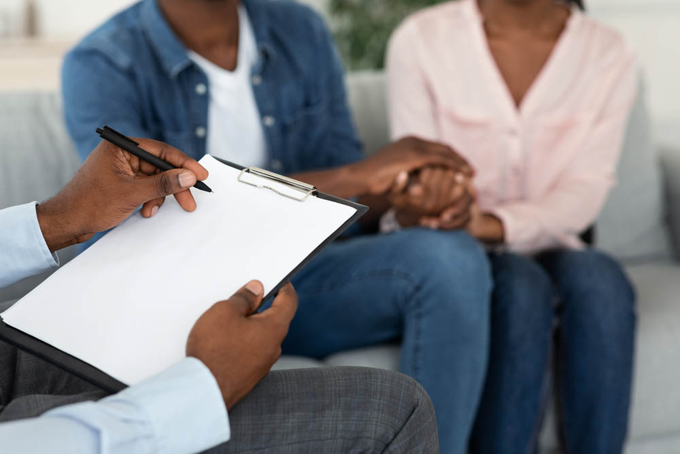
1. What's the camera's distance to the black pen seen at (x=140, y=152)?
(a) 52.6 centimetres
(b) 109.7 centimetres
b
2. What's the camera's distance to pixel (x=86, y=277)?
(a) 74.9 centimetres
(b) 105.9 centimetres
b
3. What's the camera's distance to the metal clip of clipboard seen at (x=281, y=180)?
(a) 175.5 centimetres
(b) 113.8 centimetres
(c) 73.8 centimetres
b
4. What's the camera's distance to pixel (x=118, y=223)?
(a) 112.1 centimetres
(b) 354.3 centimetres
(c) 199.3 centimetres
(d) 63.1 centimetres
a
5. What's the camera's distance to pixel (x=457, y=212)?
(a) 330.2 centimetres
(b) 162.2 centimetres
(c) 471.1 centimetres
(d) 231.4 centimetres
b
